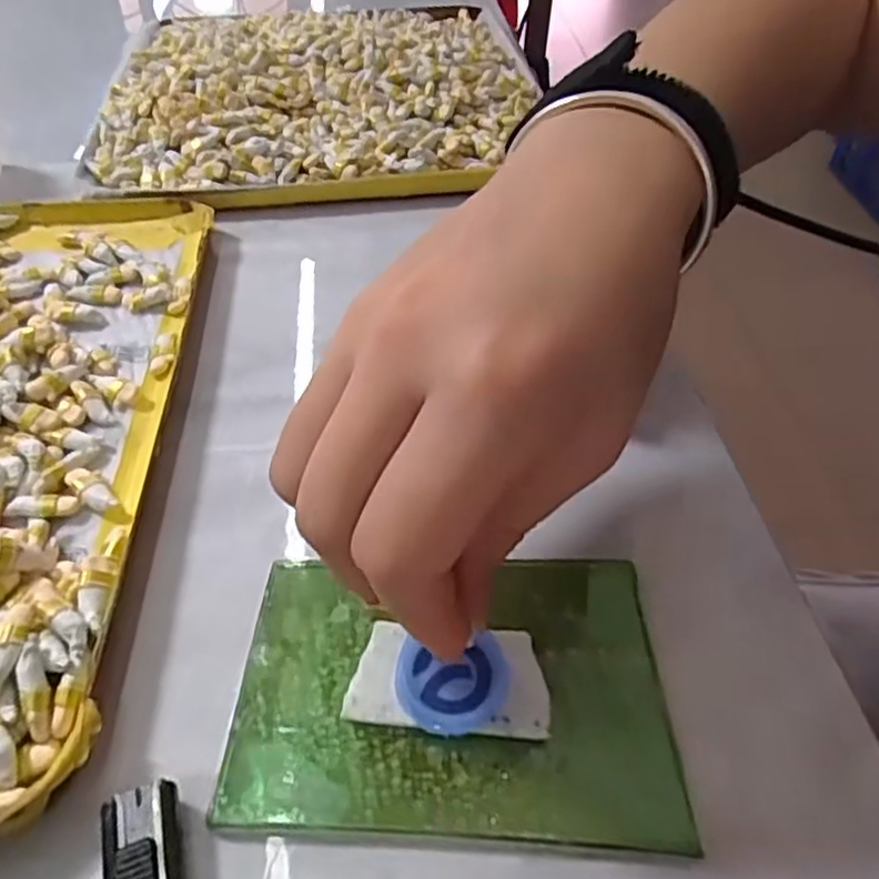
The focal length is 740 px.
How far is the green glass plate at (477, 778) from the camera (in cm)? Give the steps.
Opposite edges: (209, 807), (699, 833)
True size ≈ 12.2 cm
Size in the image = √((699 - 209)² + (833 - 807)²) = 491 px
Depth = focal length × true size / size in the image = 740 × 12.2 / 491 = 18.4 cm
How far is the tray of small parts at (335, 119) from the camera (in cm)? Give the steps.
Opposite edges: (98, 119), (535, 97)
True size ≈ 25.0 cm
Size in the image = √((535 - 98)² + (119 - 97)²) = 438 px
Depth = focal length × true size / size in the image = 740 × 25.0 / 438 = 42.2 cm
